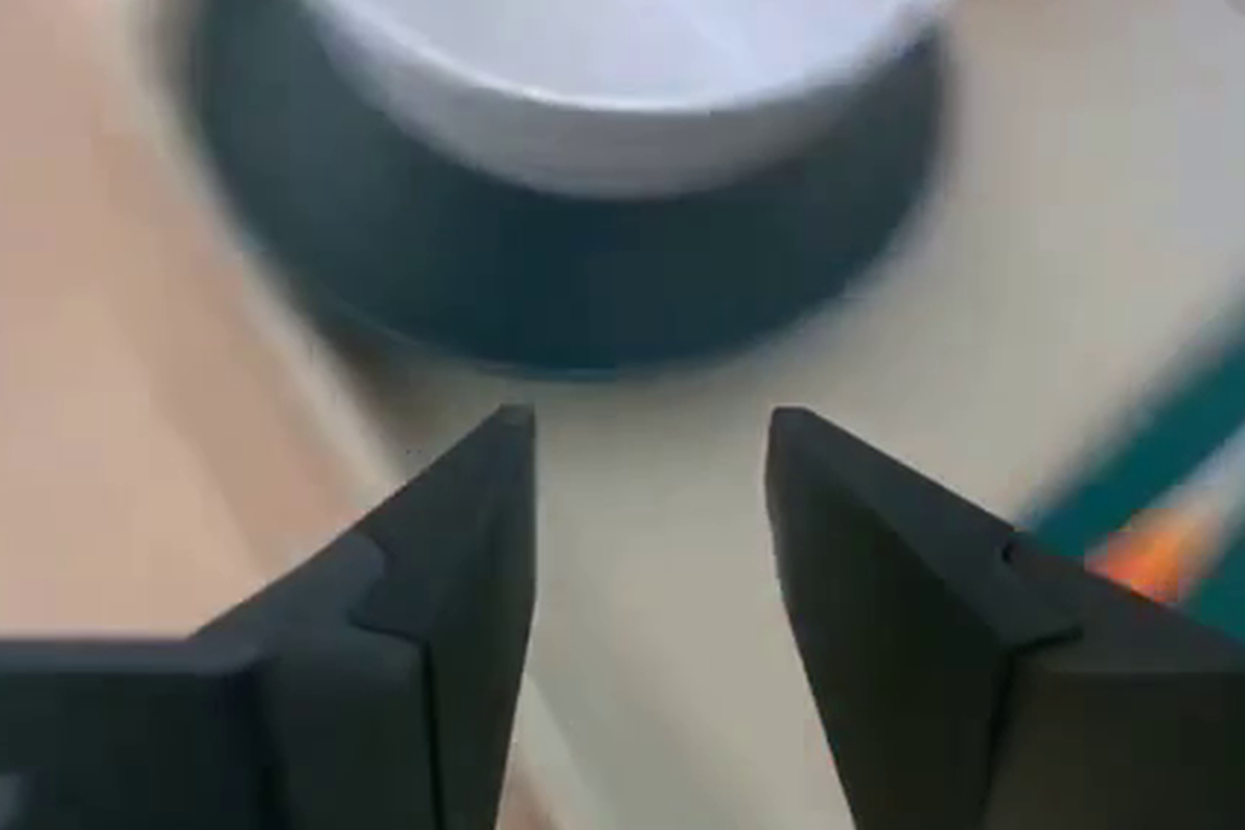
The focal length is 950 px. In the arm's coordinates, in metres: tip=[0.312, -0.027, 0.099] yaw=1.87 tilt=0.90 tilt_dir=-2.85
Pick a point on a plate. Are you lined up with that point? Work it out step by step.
Plate: at (509, 223)
Spot straight below the gripper: (610, 641)
Offset right in the picture ≈ -0.022 m
Offset up in the picture ≈ 0.093 m
Picture right, in the arm's axes = (cos(yaw), sin(yaw)) = (cos(1.87), sin(1.87)) = (-0.295, 0.956)
Picture up, in the arm's axes = (-sin(yaw), cos(yaw)) = (-0.956, -0.295)
Move = offset right × picture right + offset up × picture up = -0.022 × (-0.295, 0.956) + 0.093 × (-0.956, -0.295) = (-0.082, -0.048) m
Goal = tip + move = (0.312, -0.027) + (-0.082, -0.048) = (0.230, -0.075) m
Distance to move = √((-0.082)² + (-0.048)²) = 0.095 m
Lined up (within 0.02 m)? 0.095 ≥ 0.02, so no
